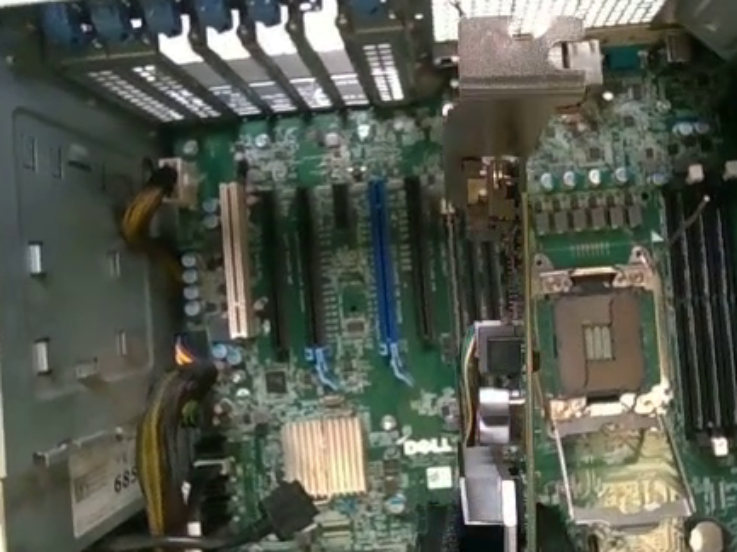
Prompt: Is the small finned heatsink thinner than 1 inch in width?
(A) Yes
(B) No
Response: (B)

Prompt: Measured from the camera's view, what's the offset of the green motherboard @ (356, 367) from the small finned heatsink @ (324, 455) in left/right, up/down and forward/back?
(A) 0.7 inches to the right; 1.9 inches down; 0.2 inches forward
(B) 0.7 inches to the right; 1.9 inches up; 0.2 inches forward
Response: (B)

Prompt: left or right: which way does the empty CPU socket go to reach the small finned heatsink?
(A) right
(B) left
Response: (B)

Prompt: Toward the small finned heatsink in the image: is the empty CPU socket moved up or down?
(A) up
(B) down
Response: (B)

